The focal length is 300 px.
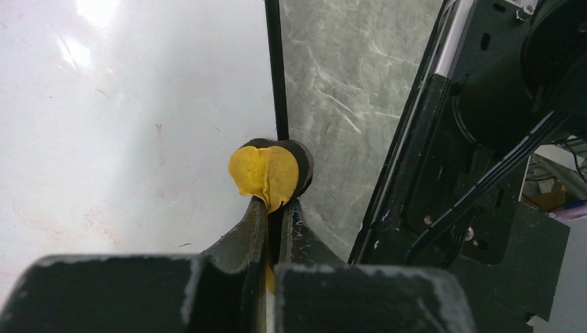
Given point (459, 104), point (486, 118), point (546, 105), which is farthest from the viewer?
point (459, 104)

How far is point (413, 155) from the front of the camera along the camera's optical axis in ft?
0.687

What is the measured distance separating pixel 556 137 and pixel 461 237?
0.076 m

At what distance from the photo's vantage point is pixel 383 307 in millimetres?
31

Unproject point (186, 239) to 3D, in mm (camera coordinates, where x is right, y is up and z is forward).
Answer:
(-57, -39, 159)

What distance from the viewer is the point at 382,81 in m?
0.221

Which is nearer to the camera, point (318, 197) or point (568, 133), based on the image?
point (568, 133)

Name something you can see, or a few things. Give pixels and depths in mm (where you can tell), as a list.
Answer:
- small yellow-black eraser (267, 174): 127 mm
- whiteboard (138, 125)

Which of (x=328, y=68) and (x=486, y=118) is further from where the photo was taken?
(x=328, y=68)

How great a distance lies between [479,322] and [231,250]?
0.185m

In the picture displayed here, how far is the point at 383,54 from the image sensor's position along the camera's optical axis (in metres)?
0.227

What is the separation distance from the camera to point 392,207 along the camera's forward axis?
0.199m

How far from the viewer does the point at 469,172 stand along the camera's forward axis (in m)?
0.201

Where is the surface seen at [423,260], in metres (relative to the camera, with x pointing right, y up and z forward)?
(0.083, -0.059, 0.190)

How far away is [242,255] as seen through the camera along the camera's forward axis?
78 millimetres

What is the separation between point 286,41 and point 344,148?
0.090m

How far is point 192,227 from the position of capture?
0.517 feet

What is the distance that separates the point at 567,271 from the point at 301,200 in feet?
0.608
